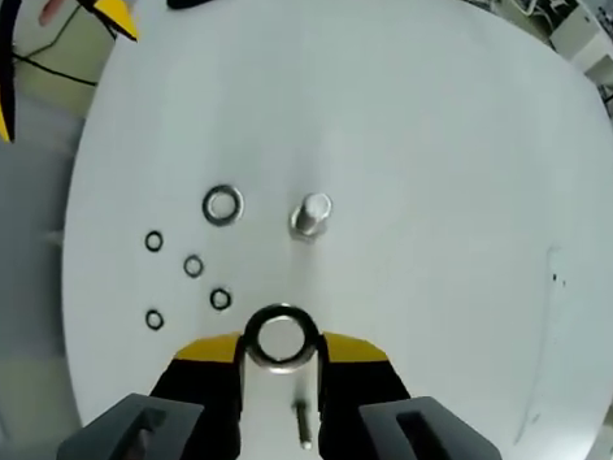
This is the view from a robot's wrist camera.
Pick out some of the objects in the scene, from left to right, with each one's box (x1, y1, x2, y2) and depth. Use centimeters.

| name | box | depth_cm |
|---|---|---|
| silver metal bolt | [290, 192, 332, 240] | 16.5 |
| silver metal bolt | [292, 400, 313, 450] | 19.4 |

